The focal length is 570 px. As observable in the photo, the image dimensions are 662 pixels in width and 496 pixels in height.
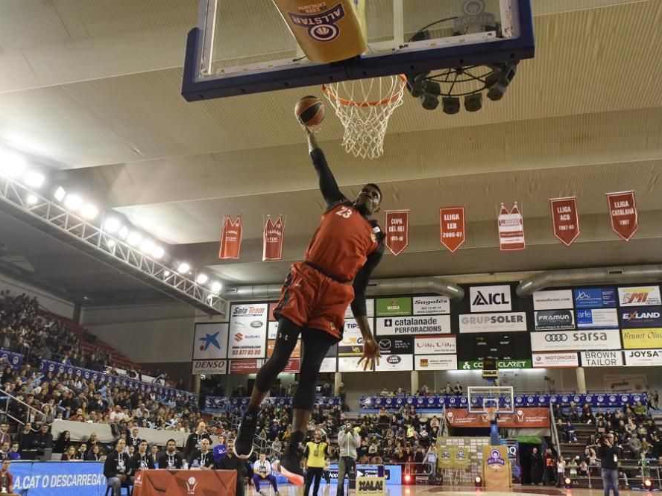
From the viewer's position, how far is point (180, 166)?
17318mm

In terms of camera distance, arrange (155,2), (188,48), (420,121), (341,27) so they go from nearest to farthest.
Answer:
(341,27)
(188,48)
(155,2)
(420,121)

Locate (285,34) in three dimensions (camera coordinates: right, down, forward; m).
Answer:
(-0.48, -2.26, 6.04)

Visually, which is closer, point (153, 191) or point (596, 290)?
point (153, 191)

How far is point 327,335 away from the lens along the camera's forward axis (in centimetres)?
338

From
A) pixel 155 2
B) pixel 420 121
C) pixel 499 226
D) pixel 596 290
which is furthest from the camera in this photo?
pixel 596 290

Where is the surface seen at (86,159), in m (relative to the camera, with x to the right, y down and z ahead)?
(-6.94, -2.50, 16.24)

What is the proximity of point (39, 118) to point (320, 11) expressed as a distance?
13.3 metres

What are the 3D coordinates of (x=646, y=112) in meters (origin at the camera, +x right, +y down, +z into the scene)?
(7.72, -3.31, 13.89)

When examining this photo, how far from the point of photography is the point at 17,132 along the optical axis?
1554 cm

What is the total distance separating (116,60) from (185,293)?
16.0 metres

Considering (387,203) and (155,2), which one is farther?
(387,203)

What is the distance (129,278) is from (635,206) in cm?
2180

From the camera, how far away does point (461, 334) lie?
1070 inches

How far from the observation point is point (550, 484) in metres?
20.3

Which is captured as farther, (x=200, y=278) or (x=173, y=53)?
(x=200, y=278)

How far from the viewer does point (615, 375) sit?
27.3 m

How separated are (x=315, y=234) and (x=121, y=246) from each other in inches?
787

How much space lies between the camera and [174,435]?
18.3 metres

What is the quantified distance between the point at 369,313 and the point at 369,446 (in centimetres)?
906

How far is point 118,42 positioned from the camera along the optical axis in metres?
11.3

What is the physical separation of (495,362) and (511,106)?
12.7m

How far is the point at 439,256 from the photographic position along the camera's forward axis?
25.5m
